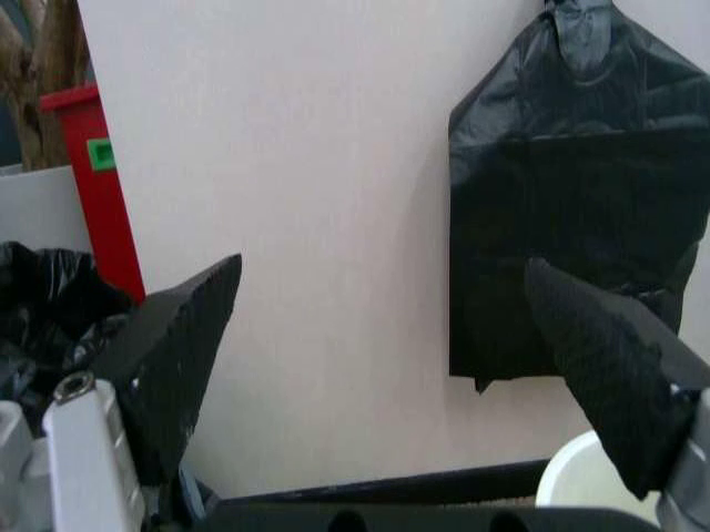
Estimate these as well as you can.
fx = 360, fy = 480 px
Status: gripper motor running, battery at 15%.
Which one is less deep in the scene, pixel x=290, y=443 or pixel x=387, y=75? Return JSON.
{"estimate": "pixel x=387, y=75"}
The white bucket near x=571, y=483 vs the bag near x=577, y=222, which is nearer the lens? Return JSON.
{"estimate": "white bucket"}
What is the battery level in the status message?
15%
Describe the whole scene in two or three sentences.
Two dark gripper fingers reach in from the lower left and lower right over a plain, pale surface. A black plastic bag lies or hangs against the surface on the right, with a round white object below it. On the left there is a red object with a green patch, more crumpled black plastic and something brown that looks like wood.
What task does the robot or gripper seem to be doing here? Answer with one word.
Bagging
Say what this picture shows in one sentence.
A gripper with two black fingers is in front of a pale surface with a black plastic bag on it.
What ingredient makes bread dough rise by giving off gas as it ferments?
Yeast
